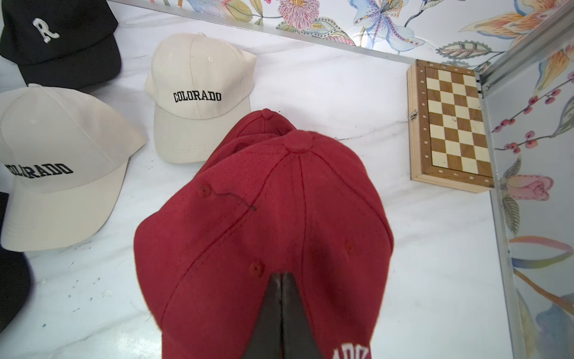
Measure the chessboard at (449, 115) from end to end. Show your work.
Physical size: about 24.4 cm
Endpoints: (448, 65), (452, 187)
Size in pixels = sqrt((452 - 448)^2 + (187 - 65)^2) = 122 px
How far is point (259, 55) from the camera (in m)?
0.438
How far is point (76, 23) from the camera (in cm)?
37.1
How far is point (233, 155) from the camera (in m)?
0.120
